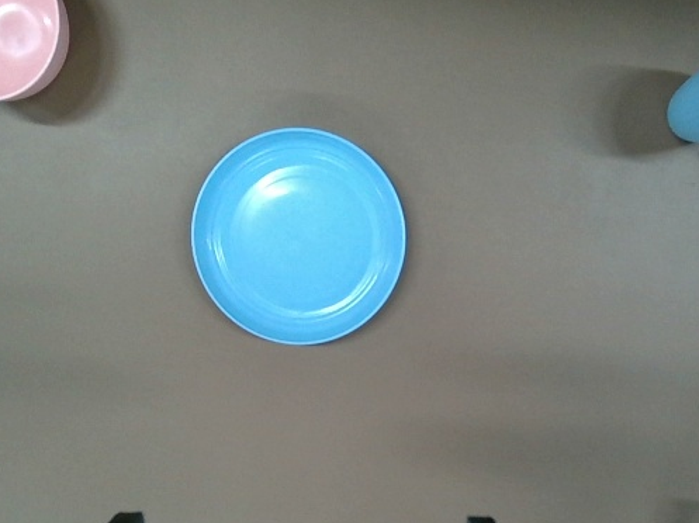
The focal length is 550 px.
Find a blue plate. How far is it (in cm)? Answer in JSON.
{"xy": [298, 235], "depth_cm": 51.6}
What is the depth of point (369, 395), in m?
0.55
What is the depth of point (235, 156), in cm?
49.3
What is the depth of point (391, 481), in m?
0.57
